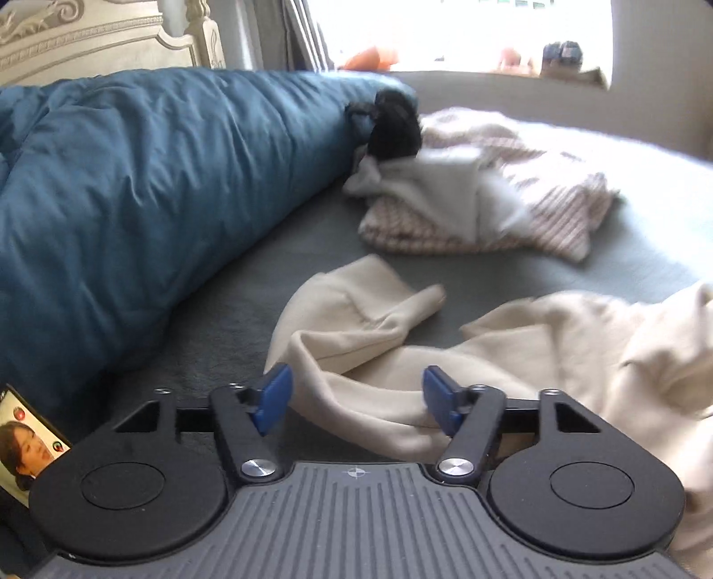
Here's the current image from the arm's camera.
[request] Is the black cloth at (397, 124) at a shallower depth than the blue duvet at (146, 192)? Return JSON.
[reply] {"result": false}
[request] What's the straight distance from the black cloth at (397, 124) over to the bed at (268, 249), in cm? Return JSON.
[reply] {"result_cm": 23.1}
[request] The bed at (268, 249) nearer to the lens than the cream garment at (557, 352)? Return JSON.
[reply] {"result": false}
